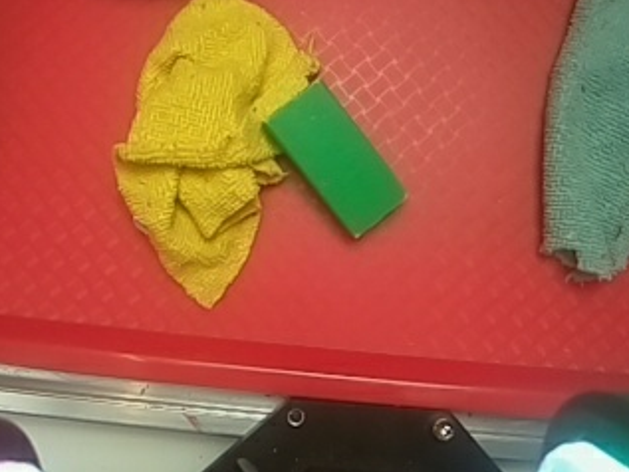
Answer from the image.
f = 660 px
How far is it from the spot at pixel (147, 280) over to the spot at pixel (262, 369) (centimeters)? My estimate is 6 centimetres.
camera to the spot at pixel (165, 14) distance pls
I need it in centimeters. About 29 centimetres from the camera.
What is the Euclidean distance between the spot at pixel (330, 421) and the spot at pixel (340, 72) (centimeters)? Approximately 15 centimetres.
